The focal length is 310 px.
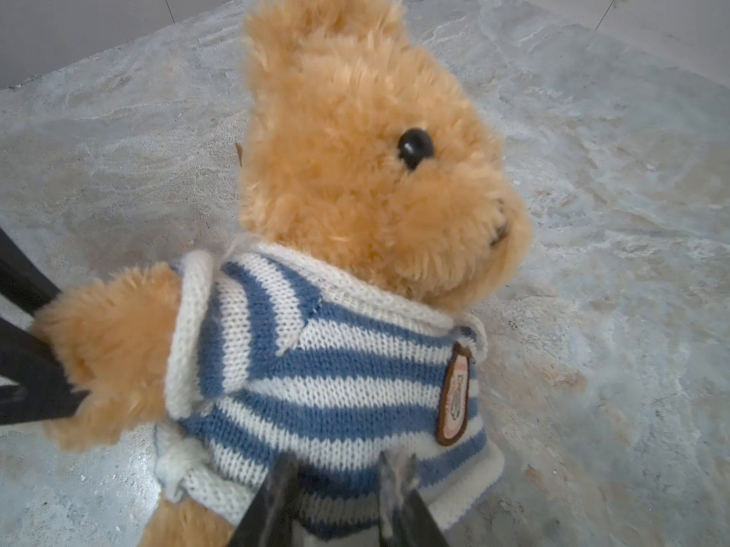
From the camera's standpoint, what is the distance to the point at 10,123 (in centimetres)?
28.7

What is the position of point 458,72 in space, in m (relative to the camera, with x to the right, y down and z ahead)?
(0.100, -0.207, 0.370)

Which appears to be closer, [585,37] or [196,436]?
[196,436]

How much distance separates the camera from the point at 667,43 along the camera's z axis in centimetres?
42.1

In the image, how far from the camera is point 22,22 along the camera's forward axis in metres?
0.342

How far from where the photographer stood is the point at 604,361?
21.5 centimetres

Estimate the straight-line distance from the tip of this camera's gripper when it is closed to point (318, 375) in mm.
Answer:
27

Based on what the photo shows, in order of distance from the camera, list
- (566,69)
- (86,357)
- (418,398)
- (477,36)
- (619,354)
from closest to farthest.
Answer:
(86,357)
(418,398)
(619,354)
(566,69)
(477,36)

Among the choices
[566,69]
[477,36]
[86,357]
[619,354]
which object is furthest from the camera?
[477,36]

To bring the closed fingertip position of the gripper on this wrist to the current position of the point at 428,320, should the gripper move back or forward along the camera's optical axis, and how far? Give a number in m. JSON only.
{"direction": "forward", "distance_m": 0.020}

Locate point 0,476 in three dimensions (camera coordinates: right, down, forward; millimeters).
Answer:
(-210, 108, 147)

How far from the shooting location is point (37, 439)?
157 mm

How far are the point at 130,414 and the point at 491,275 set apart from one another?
0.122 metres

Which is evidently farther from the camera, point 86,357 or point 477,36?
point 477,36

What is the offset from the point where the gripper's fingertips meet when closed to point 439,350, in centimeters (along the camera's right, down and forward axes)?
(3.8, -3.0, 2.4)

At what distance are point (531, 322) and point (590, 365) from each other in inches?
1.59

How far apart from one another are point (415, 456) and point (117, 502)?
171 mm

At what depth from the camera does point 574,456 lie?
0.605 ft

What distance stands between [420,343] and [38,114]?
1.458ft

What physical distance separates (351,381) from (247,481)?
1.57 inches

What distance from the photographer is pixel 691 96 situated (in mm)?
368

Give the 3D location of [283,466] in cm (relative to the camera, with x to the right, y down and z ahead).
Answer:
(-2.3, 5.0, 8.0)

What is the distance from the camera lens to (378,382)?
97 mm

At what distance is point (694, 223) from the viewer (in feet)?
0.924

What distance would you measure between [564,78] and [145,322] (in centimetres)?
45.1

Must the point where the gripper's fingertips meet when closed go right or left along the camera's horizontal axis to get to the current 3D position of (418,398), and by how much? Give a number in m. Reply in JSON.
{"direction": "right", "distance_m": 0.029}

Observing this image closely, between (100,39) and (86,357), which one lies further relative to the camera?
(100,39)
